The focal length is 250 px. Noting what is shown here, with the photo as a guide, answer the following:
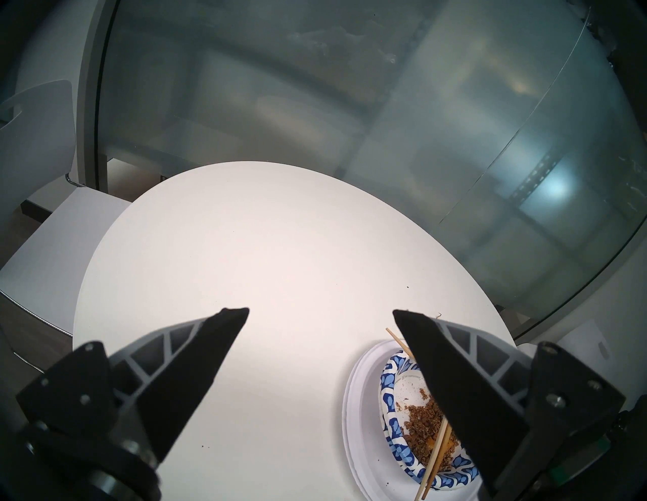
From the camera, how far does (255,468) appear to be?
0.20m

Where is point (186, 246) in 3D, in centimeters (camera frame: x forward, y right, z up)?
(35.2, -20.1, 0.3)

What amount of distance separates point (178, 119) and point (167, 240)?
651 mm

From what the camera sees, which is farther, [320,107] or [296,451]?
[320,107]

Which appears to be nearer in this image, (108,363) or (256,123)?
(108,363)

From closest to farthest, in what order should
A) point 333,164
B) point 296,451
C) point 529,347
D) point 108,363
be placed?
point 108,363
point 296,451
point 333,164
point 529,347

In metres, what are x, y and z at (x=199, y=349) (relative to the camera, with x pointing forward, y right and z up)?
(0.077, -0.041, -0.033)

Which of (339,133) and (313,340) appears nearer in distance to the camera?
(313,340)

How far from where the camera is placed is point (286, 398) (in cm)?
26.7

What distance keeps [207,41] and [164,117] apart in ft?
0.97

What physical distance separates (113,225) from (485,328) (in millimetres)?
783

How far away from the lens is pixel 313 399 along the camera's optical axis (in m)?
0.28

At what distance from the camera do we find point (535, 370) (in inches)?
2.17

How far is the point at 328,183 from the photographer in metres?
0.74

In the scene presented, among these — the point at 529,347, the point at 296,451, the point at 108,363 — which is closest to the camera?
the point at 108,363

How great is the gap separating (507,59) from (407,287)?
77.0 centimetres

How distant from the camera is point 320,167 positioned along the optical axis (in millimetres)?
889

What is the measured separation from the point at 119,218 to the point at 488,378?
0.45 metres

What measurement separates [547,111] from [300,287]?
3.308 feet

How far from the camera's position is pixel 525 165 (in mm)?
811

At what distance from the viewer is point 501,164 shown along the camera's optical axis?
0.82 meters

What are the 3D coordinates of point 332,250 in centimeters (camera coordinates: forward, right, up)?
(50.7, 2.3, -0.4)

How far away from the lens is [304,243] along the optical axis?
0.48m
